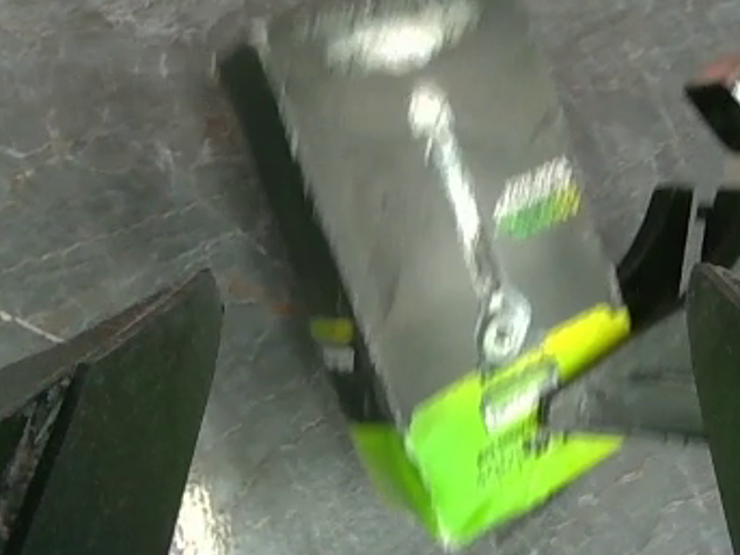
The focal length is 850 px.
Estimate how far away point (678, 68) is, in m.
0.581
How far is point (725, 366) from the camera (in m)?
0.127
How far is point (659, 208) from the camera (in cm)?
38.1
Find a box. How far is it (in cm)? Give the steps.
Location: (398, 111)
Edge pixels: (301, 303), (583, 207)
Size in pixels = √((583 - 301)² + (303 - 207)²) = 298 px
Physical size ≈ 10.7 cm
Depth = focal length × physical size / size in pixels = 850 × 10.7 / 298 = 30.5 cm
